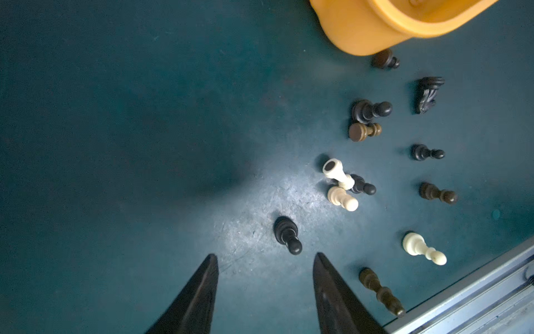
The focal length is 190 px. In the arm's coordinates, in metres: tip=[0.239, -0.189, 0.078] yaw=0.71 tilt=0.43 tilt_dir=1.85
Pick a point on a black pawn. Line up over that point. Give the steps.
Black pawn: at (287, 234)
Going straight down, the gripper lands at: (250, 217)
Gap right in the image ≈ 0.030 m
Gap up in the image ≈ -0.011 m
Image right, in the arm's axes = (cos(yaw), sin(yaw)) = (cos(0.71), sin(0.71)) = (0.758, 0.652)
Image up, in the arm's axes = (-sin(yaw), cos(yaw)) = (-0.652, 0.758)
Move = gap right * image right + gap up * image up = 0.030 * (0.758, 0.652) + (-0.011) * (-0.652, 0.758) = (0.030, 0.011) m
New position = tip + move = (0.239, -0.189) + (0.030, 0.011) = (0.269, -0.178) m
Distance to move = sqrt(0.030^2 + 0.011^2) = 0.032 m
Lined up already (within 0.02 m)? 0.032 >= 0.02, so no
